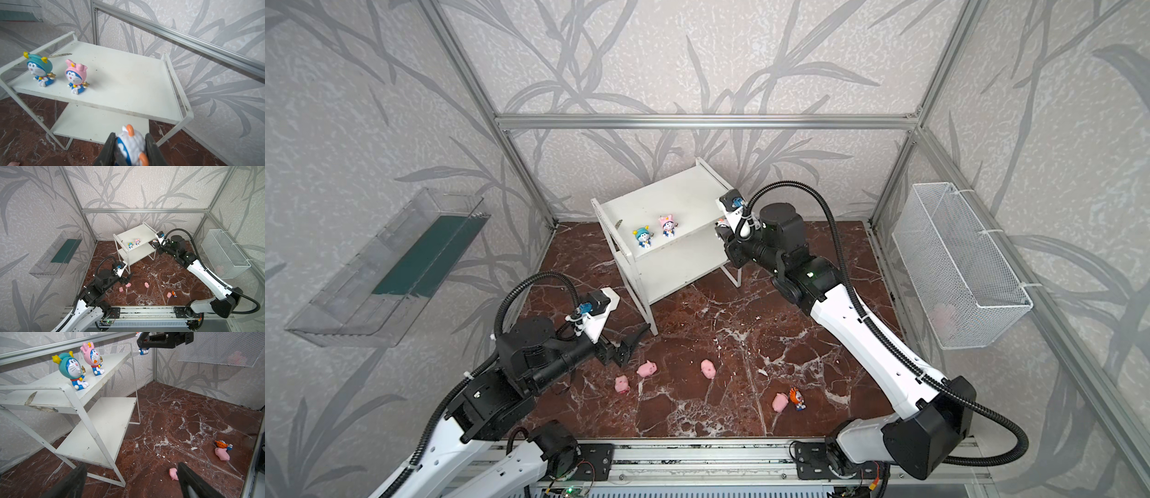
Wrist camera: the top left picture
1. what is distance of the teal-hatted figurine seen at (40, 70) to the camera
Report lengths in meters. A rough figure will do. Just the number.
0.14
2. The white-hatted figurine seen at (132, 143) — depth? Report lengths in meters. A rough figure will do. Just the number.
0.07
3. Which one's nearer, the shelf seen at (129, 80) or pixel (163, 117)?
pixel (163, 117)
4. Report the depth value at pixel (179, 8). Report lengths in meters. A rough figure will do. Just the number.
0.35
5. Please give distance of the teal-hatted figurine seen at (40, 70) from the white-hatted figurine seen at (132, 143). Report lengths in meters. A rough figure will do. Just the number.
0.16
